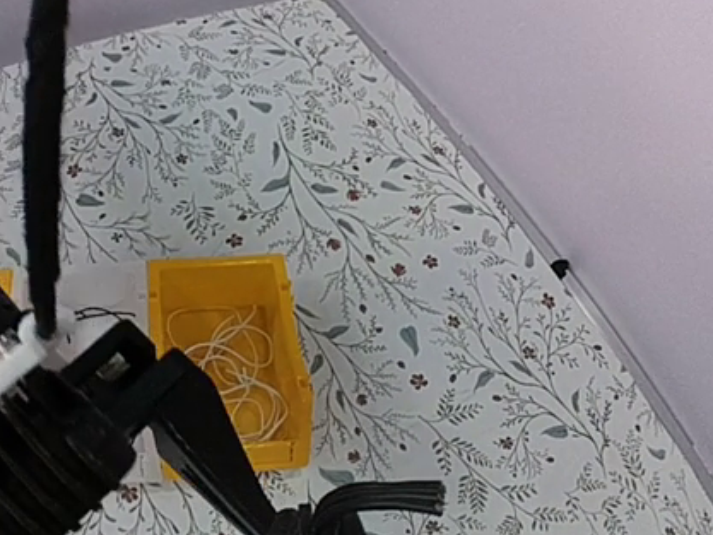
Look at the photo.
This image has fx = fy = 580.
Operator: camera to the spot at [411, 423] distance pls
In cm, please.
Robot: 53.5 centimeters
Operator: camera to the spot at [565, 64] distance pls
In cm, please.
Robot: 58.8 centimeters
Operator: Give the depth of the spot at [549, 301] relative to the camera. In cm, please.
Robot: 64.7 centimeters
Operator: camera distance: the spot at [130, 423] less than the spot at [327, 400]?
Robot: yes
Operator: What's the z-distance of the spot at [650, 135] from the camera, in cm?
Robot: 53.0 centimeters
